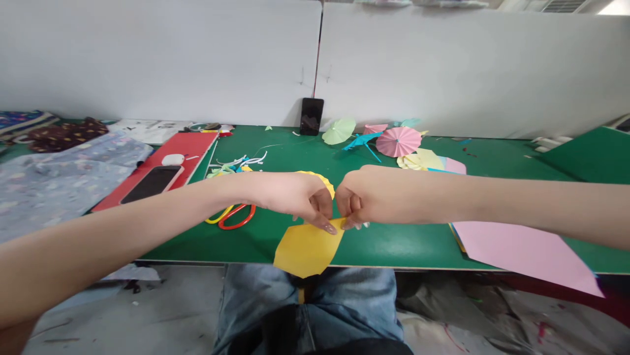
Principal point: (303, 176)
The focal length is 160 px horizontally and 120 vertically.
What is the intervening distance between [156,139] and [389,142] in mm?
803

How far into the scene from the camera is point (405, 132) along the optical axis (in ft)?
1.634

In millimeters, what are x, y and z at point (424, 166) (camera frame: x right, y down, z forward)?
(380, -41, 490)

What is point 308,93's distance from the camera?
0.513m

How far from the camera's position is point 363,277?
37.3 cm

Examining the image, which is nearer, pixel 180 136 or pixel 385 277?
pixel 385 277

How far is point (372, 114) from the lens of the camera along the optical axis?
0.602 meters

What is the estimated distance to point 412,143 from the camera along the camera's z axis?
49.1cm

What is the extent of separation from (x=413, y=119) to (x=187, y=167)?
72.4cm

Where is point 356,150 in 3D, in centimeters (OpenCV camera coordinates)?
(18.9, -12.3, 56.2)

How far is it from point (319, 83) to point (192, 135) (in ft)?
1.631

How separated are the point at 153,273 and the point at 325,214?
1.010m

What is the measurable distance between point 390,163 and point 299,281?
526 mm

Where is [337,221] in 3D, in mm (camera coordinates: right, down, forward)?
(38, 69, 177)

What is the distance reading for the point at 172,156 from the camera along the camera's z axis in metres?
0.435

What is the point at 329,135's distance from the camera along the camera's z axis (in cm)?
55.3

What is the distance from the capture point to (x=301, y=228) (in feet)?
0.573

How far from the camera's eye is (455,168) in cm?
48.9

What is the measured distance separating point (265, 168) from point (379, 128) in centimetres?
42.1

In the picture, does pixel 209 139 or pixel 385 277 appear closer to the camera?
pixel 385 277
